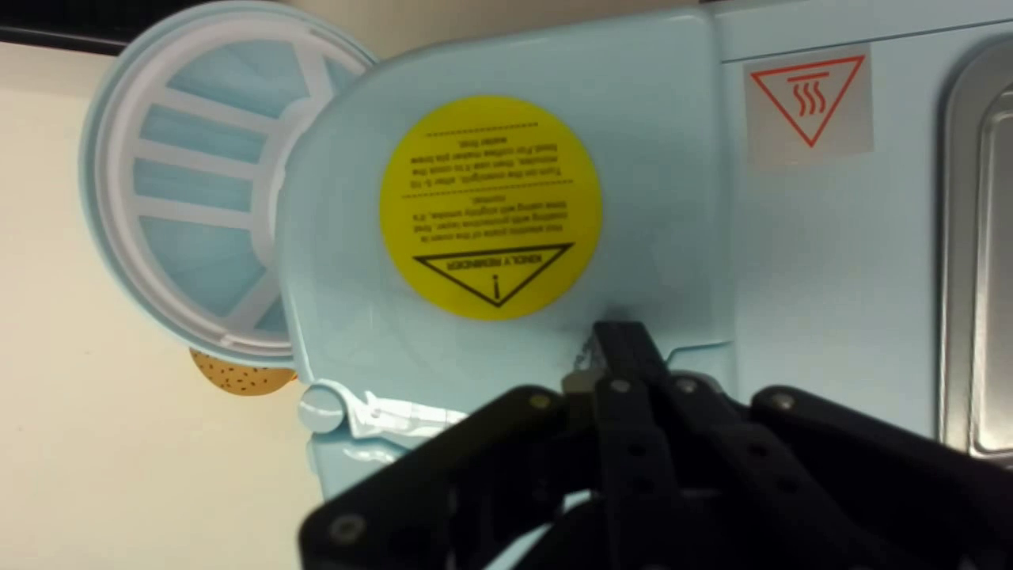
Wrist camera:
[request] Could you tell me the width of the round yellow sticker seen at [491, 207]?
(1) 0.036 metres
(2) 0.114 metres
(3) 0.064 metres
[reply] 3
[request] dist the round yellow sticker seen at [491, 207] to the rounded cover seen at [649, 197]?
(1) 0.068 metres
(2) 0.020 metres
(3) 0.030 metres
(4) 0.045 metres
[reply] 4
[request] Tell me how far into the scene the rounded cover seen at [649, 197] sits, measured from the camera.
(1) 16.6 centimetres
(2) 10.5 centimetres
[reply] 1
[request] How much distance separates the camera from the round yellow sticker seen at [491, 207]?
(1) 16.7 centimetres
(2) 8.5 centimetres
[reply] 1
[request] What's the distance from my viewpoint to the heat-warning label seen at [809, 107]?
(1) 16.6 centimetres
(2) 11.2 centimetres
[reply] 1
